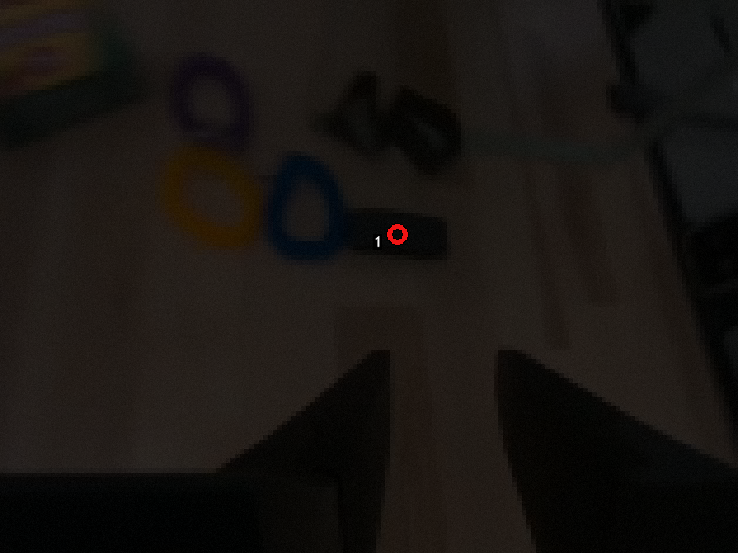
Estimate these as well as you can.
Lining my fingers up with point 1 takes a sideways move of 0.014 metres left.
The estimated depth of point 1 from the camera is 0.261 metres.
